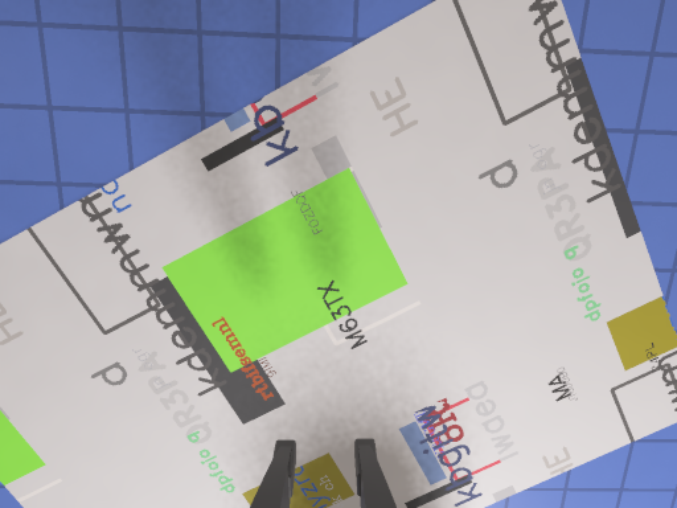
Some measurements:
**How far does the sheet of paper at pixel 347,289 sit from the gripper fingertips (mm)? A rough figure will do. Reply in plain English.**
The sheet of paper is 61 mm away.

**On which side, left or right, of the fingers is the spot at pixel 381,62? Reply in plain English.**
Right, I think.

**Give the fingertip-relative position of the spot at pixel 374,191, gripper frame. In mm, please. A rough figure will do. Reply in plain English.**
Move 19 mm right, 88 mm up and 37 mm forward.

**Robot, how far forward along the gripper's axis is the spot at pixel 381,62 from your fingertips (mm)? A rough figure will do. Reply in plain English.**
It's 38 mm.

